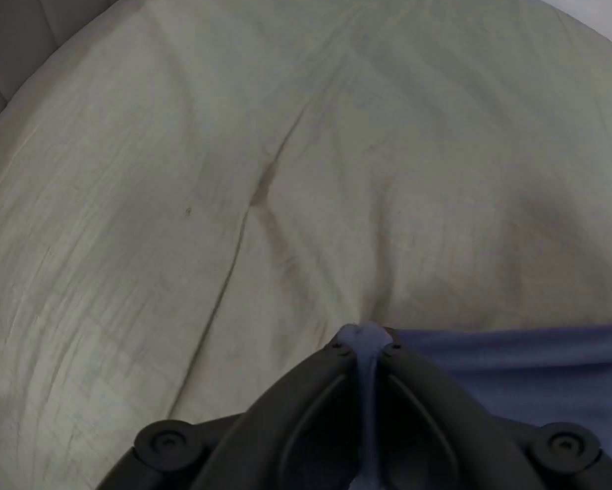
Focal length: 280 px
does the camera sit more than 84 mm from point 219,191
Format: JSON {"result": true}
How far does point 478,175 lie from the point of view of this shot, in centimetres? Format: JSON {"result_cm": 14.8}
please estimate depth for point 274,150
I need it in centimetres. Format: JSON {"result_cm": 16.2}
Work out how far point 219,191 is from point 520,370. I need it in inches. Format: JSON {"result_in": 7.5}
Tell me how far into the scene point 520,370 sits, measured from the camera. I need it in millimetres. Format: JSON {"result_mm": 109}
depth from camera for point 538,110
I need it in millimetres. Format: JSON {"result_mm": 168}
